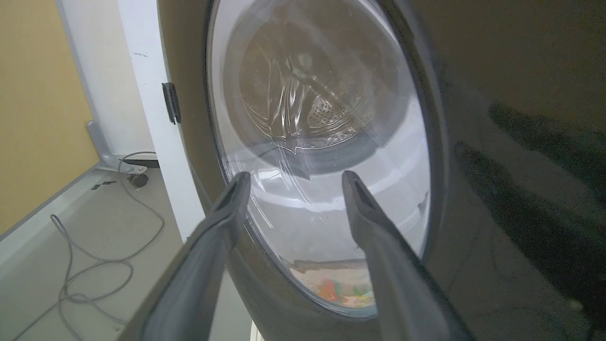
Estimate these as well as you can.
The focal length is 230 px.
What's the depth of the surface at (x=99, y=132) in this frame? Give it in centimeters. about 90.1 centimeters
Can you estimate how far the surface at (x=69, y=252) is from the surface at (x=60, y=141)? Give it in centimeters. about 37.6 centimeters
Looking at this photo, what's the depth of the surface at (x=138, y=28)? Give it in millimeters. about 324 millimeters
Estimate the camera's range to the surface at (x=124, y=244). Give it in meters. about 0.692 meters
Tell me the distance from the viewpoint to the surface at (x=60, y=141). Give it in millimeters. about 751 millimeters
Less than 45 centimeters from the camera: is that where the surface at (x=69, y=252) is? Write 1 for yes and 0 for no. 0
